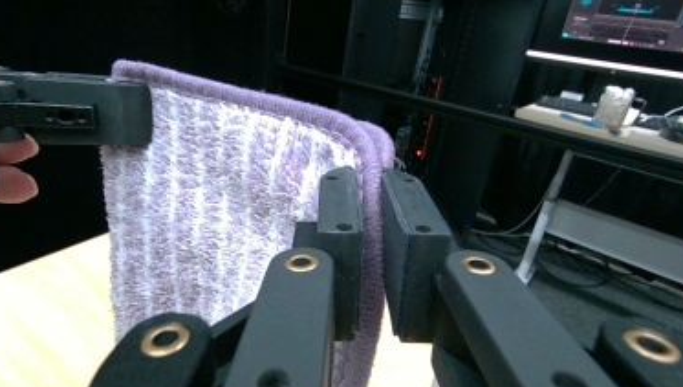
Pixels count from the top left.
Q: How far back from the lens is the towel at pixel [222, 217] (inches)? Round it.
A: approximately 6 in
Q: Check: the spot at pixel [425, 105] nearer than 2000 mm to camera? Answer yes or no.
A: yes
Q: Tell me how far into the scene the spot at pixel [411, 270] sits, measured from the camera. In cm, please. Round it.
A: approximately 8 cm
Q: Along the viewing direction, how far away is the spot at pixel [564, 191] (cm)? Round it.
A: approximately 177 cm
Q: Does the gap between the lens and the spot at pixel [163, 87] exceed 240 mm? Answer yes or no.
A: no
